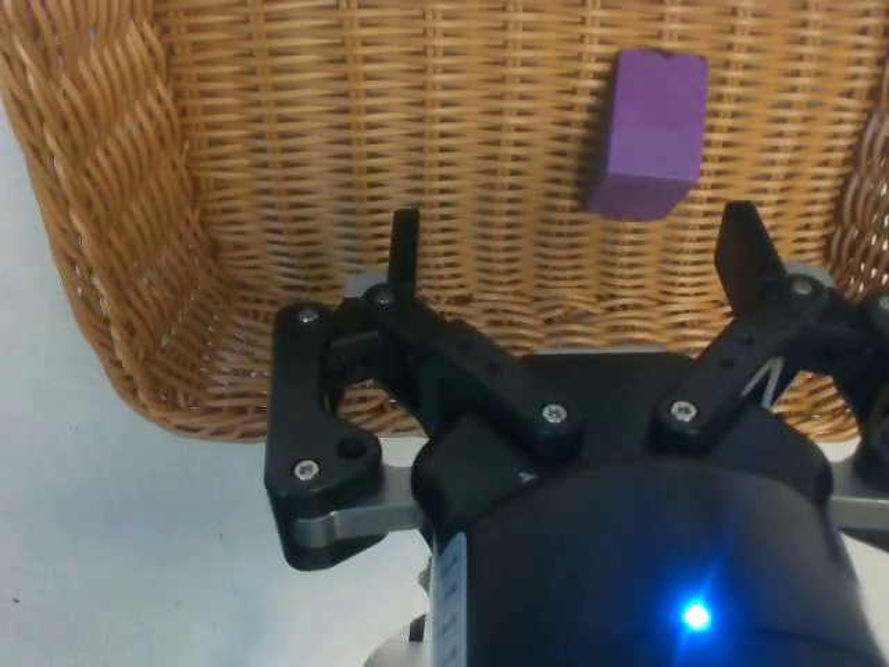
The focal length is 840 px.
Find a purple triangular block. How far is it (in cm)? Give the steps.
Position in the image: (649, 132)
Edges: (636, 219), (671, 53)
Size in pixels = √((671 - 636)² + (219 - 53)²) = 170 px
Physical size ≈ 6.0 cm
Distance = focal length · physical size / size in pixels = 840 · 6.0 / 170 = 29.6 cm
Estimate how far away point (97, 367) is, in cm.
37.3
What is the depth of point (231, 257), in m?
0.324
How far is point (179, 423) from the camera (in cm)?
31.2
